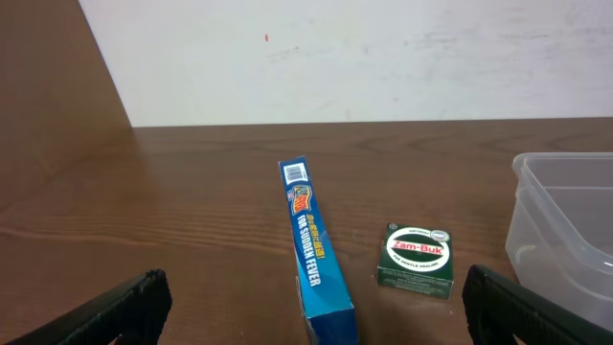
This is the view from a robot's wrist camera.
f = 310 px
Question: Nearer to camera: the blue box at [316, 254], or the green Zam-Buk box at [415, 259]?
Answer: the blue box

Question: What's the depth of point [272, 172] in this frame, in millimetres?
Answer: 476 millimetres

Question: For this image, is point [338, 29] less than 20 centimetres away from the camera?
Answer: no

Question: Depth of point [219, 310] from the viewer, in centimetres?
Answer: 27.7 centimetres

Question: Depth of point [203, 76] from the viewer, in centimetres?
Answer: 60.5 centimetres

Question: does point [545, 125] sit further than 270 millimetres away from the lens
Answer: yes

